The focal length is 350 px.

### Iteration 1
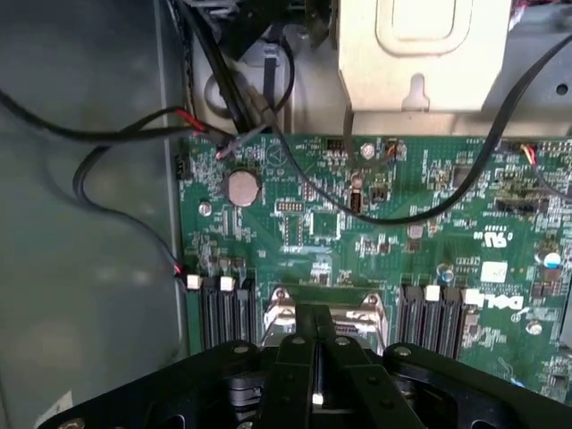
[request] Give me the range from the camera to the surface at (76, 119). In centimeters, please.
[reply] 13.3 centimetres
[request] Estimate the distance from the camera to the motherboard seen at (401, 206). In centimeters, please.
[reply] 19.8 centimetres

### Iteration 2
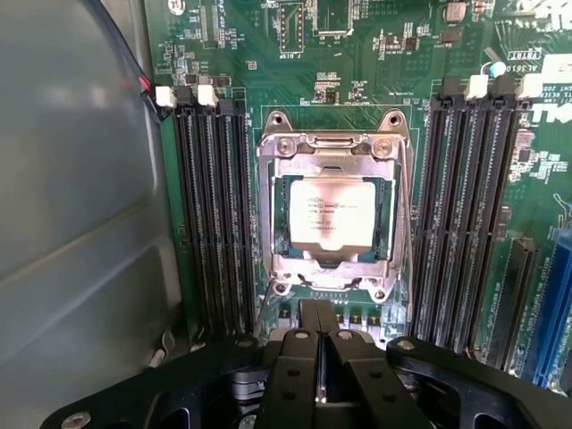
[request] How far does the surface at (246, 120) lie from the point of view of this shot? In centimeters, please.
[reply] 17.8 centimetres
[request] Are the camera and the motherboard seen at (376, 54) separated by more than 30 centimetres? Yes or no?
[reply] no
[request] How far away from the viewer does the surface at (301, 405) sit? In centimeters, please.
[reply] 7.4 centimetres
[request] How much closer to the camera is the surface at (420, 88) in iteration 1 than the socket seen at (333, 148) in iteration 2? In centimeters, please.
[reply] 6.3 centimetres
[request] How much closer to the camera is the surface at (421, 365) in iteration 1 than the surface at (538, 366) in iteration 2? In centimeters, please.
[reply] 9.3 centimetres
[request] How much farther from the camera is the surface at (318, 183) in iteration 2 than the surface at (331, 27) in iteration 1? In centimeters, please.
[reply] 5.0 centimetres
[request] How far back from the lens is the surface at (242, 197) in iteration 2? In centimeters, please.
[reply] 19.0 centimetres
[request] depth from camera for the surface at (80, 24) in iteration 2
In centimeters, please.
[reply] 13.1 centimetres
